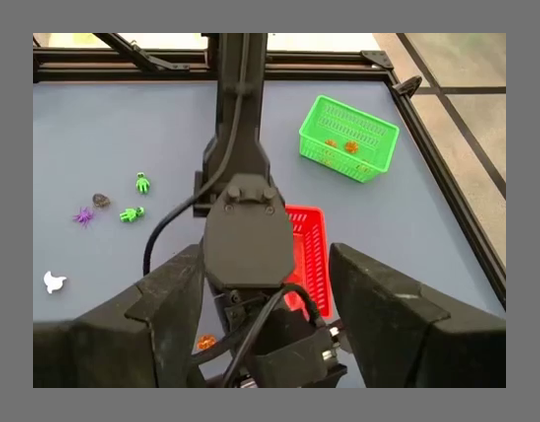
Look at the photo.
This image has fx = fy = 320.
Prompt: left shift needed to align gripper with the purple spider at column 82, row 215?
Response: yes

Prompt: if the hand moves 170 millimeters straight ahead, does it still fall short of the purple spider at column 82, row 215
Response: yes

